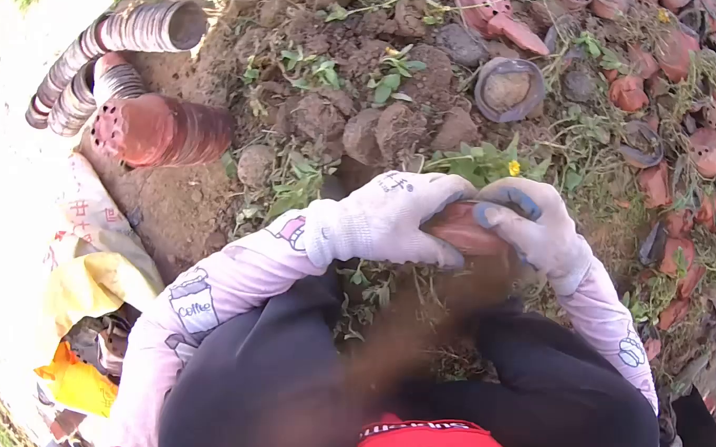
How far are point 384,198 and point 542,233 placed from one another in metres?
0.142

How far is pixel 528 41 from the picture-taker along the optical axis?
1.219 ft

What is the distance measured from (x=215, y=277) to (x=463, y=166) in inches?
10.95

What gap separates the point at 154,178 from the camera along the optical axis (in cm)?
55.7

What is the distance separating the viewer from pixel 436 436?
0.190 metres

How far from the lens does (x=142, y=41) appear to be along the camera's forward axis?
1.373 ft

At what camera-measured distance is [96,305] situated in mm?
397

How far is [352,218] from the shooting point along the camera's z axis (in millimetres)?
260

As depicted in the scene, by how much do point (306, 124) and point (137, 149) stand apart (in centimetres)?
21.8

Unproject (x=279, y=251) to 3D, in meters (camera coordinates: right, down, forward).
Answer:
(-0.064, 0.022, 0.257)

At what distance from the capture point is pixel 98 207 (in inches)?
20.58

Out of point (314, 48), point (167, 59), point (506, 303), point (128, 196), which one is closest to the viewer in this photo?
point (314, 48)

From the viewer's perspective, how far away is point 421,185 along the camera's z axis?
265 millimetres

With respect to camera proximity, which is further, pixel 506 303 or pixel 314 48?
pixel 506 303

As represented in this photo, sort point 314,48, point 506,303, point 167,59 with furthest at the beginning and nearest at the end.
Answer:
point 167,59, point 506,303, point 314,48

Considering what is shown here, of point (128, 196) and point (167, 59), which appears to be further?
point (128, 196)

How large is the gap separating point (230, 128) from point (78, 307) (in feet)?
1.381

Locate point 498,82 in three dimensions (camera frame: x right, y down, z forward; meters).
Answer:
(0.195, -0.203, 0.391)

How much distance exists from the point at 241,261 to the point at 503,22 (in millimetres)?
466

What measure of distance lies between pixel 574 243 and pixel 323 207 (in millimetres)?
230

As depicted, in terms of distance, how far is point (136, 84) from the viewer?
0.460 metres

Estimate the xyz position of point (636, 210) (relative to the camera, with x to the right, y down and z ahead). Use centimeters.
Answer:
(57.7, -4.5, 48.3)
